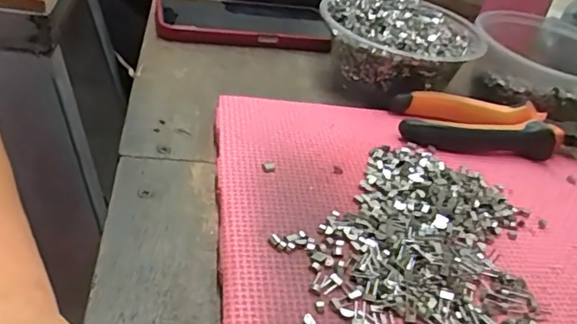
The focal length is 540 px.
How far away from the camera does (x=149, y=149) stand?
1.145ft

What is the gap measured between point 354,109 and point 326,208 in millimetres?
124

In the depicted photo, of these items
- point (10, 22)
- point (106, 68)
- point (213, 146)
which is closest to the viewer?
point (213, 146)

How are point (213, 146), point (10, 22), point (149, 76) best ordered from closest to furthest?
1. point (213, 146)
2. point (149, 76)
3. point (10, 22)

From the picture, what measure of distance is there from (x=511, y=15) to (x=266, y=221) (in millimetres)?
358

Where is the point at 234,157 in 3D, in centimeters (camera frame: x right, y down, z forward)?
(-3.4, -0.3, 33.6)

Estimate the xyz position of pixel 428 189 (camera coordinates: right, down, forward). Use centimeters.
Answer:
(8.4, 1.7, 32.7)

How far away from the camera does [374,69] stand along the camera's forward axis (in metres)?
0.425

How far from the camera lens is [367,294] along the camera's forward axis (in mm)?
260

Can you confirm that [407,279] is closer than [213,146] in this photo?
Yes

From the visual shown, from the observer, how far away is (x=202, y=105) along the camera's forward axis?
40.0cm

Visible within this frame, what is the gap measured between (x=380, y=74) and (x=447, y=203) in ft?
0.471

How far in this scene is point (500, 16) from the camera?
51.3 cm

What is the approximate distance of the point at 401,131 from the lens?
386mm

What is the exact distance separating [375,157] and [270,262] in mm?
117

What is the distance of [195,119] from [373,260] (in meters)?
0.172

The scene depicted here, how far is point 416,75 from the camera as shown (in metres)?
0.422

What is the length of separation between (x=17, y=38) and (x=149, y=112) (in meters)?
0.328

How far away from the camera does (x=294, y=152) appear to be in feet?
1.146

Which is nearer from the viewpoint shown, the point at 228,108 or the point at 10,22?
the point at 228,108

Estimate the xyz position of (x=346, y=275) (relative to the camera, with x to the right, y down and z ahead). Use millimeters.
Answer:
(29, 56, 270)

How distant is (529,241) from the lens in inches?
12.78

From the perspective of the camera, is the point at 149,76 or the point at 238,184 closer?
the point at 238,184
